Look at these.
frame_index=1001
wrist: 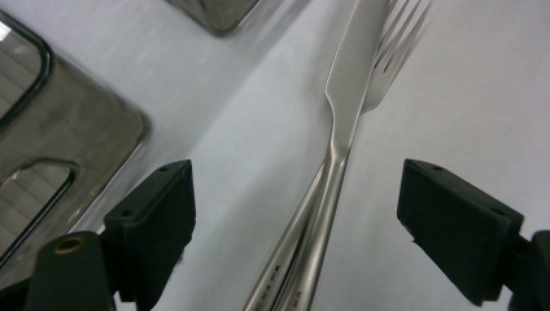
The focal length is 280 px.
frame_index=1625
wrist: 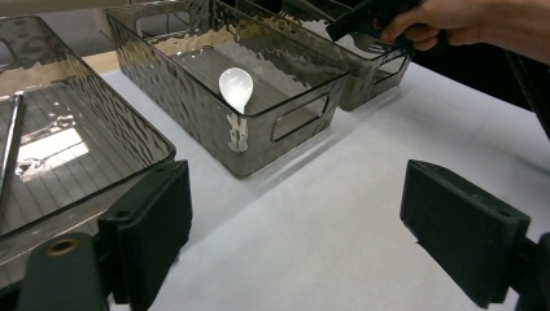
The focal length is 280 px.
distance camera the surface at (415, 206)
9.0 cm.
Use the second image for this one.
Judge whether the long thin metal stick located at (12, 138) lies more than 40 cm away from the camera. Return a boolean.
False
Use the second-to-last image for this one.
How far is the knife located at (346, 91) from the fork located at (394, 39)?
5.3 cm.
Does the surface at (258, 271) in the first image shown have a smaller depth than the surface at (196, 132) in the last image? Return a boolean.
True
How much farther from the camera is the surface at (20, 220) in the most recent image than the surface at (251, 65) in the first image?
4.7 cm.
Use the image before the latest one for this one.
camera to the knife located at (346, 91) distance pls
14.3 cm.
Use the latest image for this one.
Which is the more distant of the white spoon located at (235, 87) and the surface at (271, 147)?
The white spoon located at (235, 87).
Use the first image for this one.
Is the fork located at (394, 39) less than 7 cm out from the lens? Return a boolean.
False
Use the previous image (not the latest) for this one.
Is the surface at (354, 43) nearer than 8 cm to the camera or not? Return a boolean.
False
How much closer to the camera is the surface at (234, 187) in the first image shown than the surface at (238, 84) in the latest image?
20.2 cm.
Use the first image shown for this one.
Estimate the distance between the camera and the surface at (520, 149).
15.5 cm.
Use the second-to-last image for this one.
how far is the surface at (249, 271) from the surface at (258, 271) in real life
0.5 cm.
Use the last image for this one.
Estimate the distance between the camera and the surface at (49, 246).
5.8 cm.
